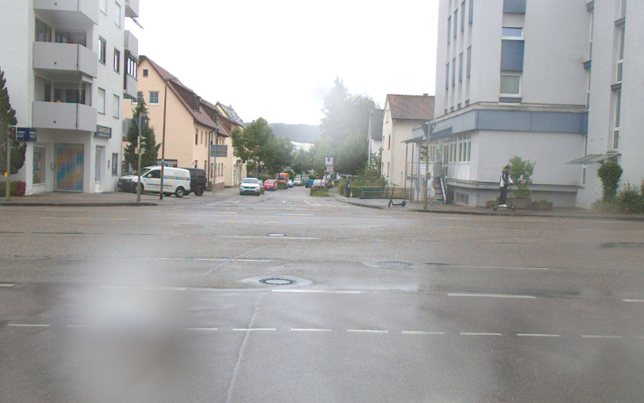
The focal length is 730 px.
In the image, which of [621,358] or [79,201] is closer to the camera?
[621,358]

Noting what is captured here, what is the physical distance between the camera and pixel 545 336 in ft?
28.9

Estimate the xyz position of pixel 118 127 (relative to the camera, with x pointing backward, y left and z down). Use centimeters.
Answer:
(-4630, 1299, -451)

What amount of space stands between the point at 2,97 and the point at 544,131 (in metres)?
26.4

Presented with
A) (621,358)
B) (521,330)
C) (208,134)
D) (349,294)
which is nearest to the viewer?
(621,358)

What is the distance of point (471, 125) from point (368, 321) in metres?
30.2

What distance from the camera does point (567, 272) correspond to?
1503cm

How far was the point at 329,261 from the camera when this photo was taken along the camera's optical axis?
15.8 meters

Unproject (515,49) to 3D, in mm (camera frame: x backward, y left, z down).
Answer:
(-37310, -9826, -7331)

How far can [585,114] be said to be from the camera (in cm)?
3697

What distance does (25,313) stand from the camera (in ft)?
32.8

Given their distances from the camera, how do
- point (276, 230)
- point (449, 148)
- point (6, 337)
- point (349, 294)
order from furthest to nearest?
point (449, 148) → point (276, 230) → point (349, 294) → point (6, 337)

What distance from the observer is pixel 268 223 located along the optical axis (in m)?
24.2

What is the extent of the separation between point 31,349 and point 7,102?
92.5 ft

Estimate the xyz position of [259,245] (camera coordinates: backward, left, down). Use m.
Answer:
(-18.40, 1.59, 1.05)

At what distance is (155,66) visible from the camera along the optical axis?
65.8 metres

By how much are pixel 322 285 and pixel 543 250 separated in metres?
8.15

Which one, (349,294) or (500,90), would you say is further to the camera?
(500,90)

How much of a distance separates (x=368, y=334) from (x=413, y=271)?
19.4ft

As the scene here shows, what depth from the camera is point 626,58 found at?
32.3 metres

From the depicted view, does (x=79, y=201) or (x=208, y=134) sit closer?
(x=79, y=201)

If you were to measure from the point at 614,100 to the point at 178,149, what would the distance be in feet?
136

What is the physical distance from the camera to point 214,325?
9104 mm
